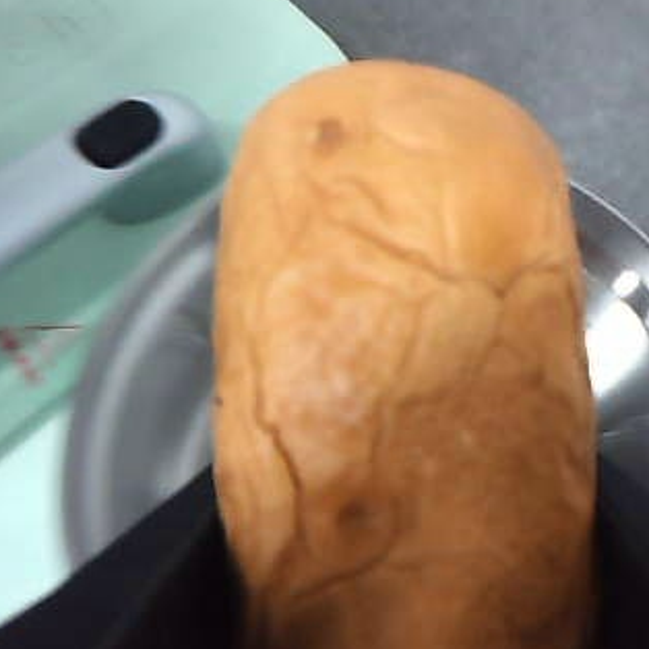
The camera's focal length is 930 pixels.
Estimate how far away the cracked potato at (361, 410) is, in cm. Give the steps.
Actual size ≈ 4.5 cm
Opposite edges: (213, 410), (594, 410)
Size in the image = 594 - 213 = 381 px
Depth = focal length * actual size / size in the image = 930 * 4.5 / 381 = 11.0 cm
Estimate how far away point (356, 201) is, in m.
0.109
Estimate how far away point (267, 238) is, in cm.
11.0
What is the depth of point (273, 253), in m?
0.108
